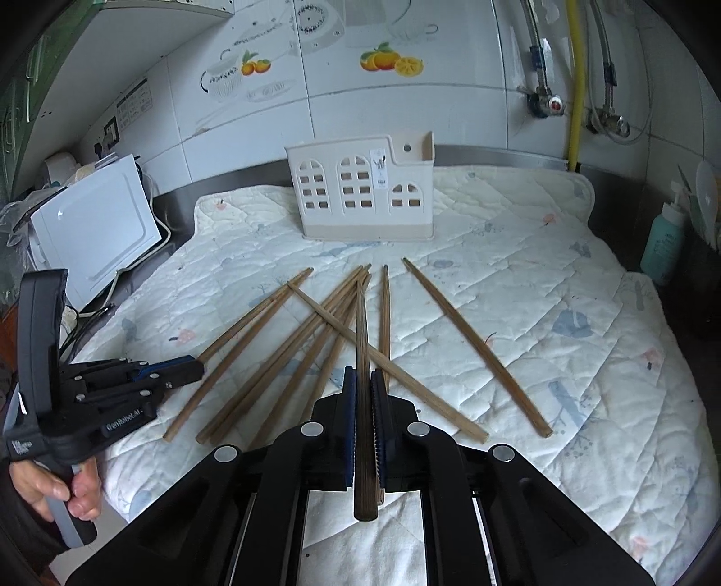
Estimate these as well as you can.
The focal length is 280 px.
[request] The point at 336,95 closer than 80 centimeters to the lens?
[reply] yes
[request] What's the spatial distance between the point at 288,473 and the point at 504,97? Answer in a sentence.
[reply] My estimate is 50.7 centimeters.
[request] From the camera's point of view, which is nearer: the point at 581,317 or the point at 334,443? Answer in a sentence.
[reply] The point at 334,443 sits closer.
[request] Of the two, the point at 288,473 and the point at 343,91, which is closest to the camera? Tell me briefly.
[reply] Should be the point at 288,473.
[request] So is the point at 246,285 further from the camera than 60 centimeters, would you say?
[reply] no
[request] Please tell me the depth of the point at 504,97 as seen from the camera. Tell me briefly.
[reply] 29.9 centimeters from the camera.
